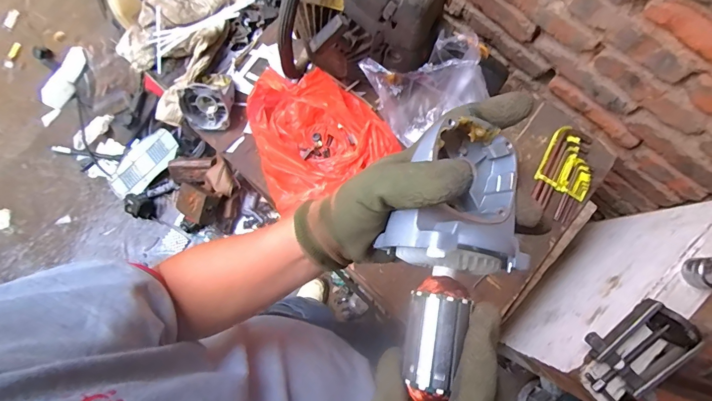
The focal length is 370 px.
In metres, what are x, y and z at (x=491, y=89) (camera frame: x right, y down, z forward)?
(0.239, -0.197, 0.649)

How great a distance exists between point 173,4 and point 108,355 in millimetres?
720

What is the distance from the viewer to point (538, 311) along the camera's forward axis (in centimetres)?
68.1

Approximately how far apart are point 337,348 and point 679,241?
51.2cm

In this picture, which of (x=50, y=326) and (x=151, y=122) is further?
(x=151, y=122)

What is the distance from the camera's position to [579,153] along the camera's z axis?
0.65 metres

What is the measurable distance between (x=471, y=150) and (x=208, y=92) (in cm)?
55.3

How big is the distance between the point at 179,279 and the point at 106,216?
1.49 m

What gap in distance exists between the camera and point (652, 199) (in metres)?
0.85

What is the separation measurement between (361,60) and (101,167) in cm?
147.9

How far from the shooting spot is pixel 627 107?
73.6 centimetres

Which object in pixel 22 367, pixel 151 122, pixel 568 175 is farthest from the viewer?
pixel 151 122

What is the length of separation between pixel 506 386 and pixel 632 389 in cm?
82.6

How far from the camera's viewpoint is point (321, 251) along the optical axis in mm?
295

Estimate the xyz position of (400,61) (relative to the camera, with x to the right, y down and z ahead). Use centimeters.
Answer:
(7.5, -23.4, 62.0)

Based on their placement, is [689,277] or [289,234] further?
[689,277]

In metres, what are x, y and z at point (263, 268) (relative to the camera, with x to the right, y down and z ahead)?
(-0.082, 0.060, 0.324)

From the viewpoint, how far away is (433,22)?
58.6 cm

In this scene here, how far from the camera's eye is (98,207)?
155.4 cm

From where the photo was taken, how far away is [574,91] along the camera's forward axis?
0.81 metres

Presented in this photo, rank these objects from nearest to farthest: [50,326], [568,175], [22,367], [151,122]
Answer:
[22,367] → [50,326] → [568,175] → [151,122]

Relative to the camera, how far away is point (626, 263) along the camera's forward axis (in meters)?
0.60
